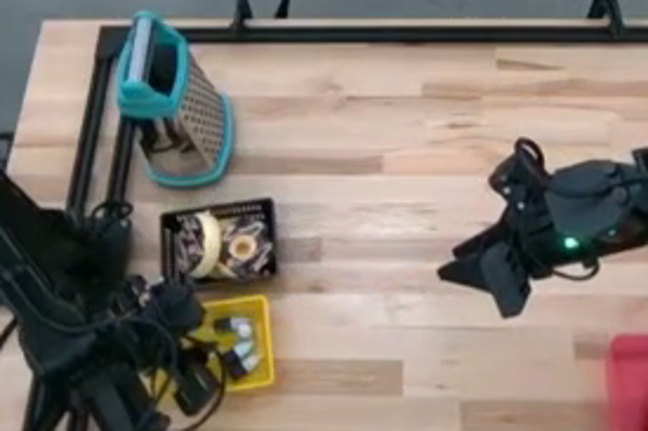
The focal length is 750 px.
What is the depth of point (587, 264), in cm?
65.7
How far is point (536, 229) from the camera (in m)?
0.667
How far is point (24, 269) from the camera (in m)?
0.693
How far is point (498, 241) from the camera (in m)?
0.634
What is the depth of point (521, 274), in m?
0.630
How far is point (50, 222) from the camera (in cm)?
87.9
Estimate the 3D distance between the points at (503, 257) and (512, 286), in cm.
2.5
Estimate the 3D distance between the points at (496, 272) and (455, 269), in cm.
9.3
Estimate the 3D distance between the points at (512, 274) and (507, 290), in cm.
1.4
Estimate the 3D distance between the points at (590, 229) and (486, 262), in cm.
9.4
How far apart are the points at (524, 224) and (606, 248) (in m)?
0.073
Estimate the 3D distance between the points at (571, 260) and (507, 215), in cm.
8.7
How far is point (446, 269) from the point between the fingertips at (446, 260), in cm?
2.9
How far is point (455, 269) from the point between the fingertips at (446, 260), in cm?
3.7
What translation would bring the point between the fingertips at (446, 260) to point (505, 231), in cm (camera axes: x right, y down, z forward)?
5.7, -2.8, -0.4
